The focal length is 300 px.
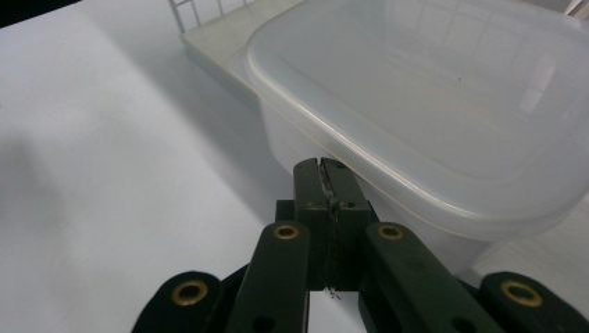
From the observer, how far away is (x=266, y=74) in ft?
0.420

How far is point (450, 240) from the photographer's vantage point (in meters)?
0.091

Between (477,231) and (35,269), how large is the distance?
203mm

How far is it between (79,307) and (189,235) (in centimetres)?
5.9

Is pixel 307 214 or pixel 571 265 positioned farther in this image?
pixel 571 265

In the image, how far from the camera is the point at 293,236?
0.072m

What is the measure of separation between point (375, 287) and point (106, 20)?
0.361 meters

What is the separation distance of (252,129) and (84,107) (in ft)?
0.448

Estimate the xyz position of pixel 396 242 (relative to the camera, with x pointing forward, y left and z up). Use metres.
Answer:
(0.068, -0.023, -0.017)

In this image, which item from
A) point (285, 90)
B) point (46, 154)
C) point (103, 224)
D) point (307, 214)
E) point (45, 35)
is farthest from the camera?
point (45, 35)

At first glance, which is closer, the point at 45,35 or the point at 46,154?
the point at 46,154

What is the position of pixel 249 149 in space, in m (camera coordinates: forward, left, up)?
(0.196, 0.029, 0.011)

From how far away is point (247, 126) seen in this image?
207 millimetres

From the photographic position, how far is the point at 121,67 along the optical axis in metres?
0.257

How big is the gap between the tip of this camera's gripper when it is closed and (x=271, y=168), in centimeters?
7.7

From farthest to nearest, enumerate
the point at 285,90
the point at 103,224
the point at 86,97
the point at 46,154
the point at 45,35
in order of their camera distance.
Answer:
1. the point at 45,35
2. the point at 86,97
3. the point at 46,154
4. the point at 103,224
5. the point at 285,90

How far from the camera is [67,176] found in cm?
19.2

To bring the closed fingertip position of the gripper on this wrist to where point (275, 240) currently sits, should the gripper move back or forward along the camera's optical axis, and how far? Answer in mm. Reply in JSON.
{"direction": "back", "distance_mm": 43}

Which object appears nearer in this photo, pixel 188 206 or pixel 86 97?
pixel 188 206

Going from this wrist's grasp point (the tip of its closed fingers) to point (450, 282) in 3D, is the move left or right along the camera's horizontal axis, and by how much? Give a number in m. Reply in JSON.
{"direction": "right", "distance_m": 0.021}

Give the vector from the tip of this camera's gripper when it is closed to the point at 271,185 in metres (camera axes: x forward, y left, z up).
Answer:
(0.066, 0.022, -0.005)

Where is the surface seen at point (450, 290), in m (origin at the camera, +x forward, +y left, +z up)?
(0.054, -0.028, -0.023)

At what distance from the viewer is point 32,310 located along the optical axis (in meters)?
0.145

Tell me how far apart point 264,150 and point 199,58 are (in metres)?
0.117

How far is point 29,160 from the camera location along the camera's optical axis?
0.201 metres

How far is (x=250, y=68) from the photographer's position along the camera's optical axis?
0.444 ft

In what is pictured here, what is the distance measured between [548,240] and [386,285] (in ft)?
0.417
